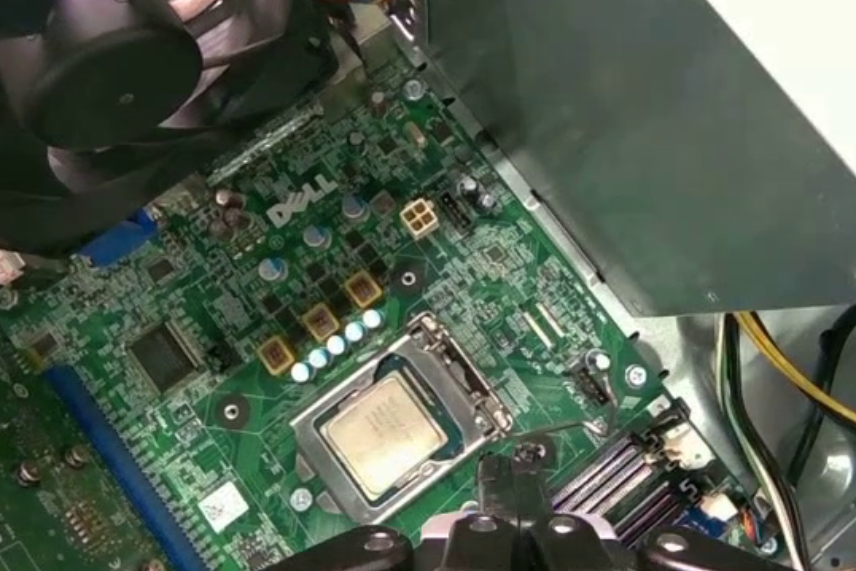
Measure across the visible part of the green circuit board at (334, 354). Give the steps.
Physical size ≈ 16.0 cm
Opposite edges: (149, 480), (534, 219)
Size in pixels = sqrt((534 - 149)^2 + (480 - 219)^2) = 465 px
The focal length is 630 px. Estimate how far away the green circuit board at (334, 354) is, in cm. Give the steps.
Depth = focal length * physical size / size in pixels = 630 * 16.0 / 465 = 21.7 cm
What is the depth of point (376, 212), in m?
0.230
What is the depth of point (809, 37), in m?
0.095
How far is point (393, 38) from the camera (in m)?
0.226
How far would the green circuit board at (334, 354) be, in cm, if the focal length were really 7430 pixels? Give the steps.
Depth = focal length * physical size / size in pixels = 7430 * 16.0 / 465 = 255.7 cm
